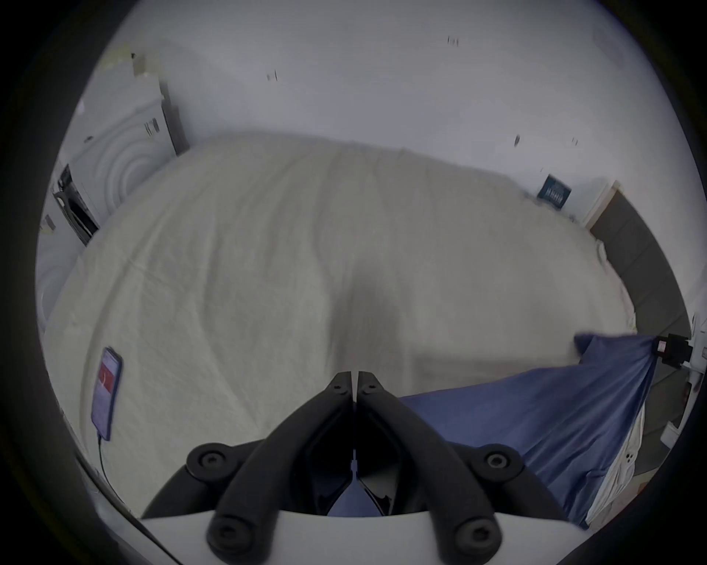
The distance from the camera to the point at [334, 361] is 9.3 in.
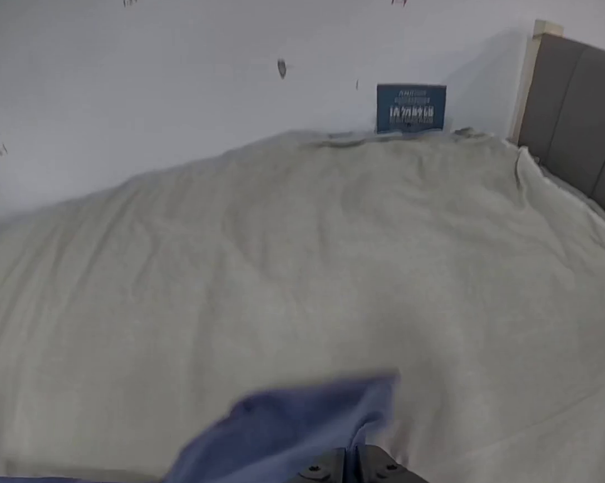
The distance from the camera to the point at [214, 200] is 23.0 in.
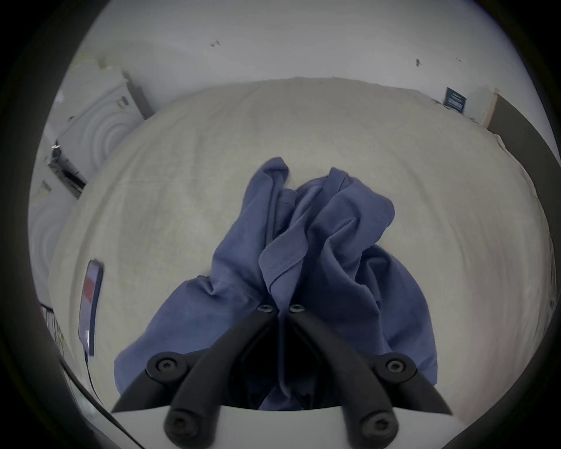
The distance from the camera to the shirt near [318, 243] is 5.1 in.
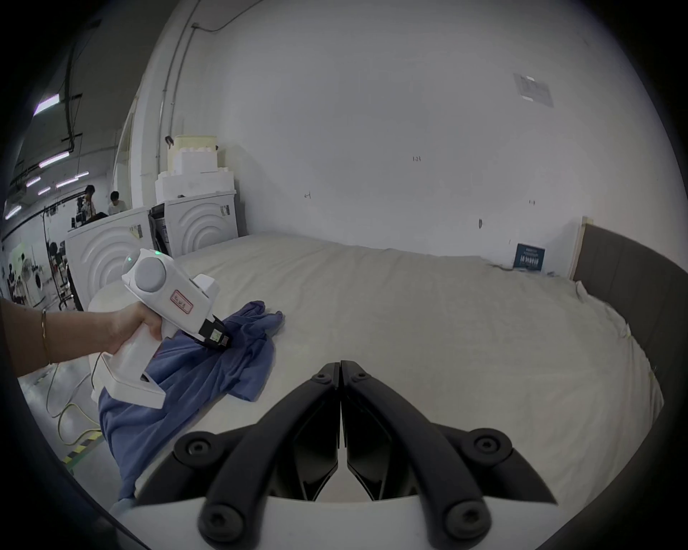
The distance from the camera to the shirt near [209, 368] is 10.5 in.
